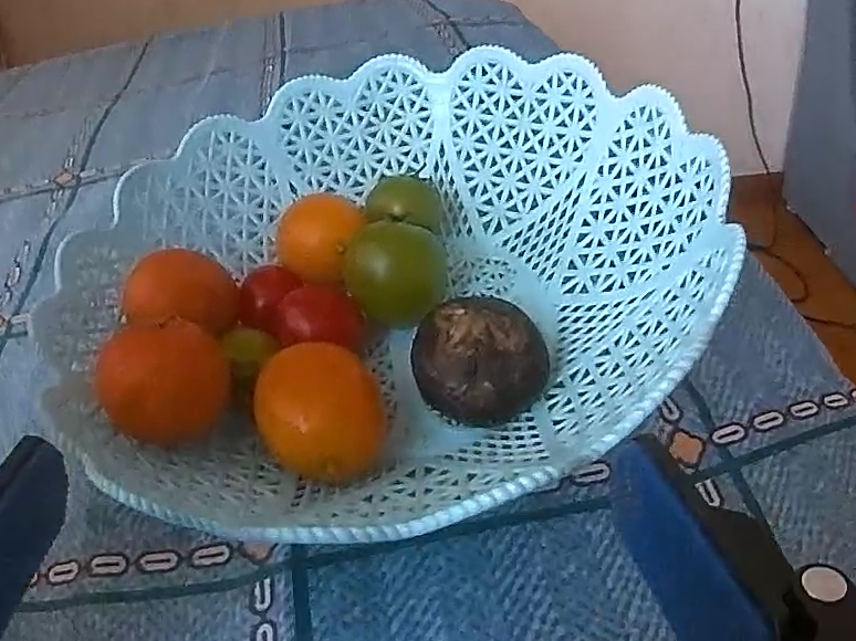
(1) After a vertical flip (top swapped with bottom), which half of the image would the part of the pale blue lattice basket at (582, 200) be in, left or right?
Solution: right
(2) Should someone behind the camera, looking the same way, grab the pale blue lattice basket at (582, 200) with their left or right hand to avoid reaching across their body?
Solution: right
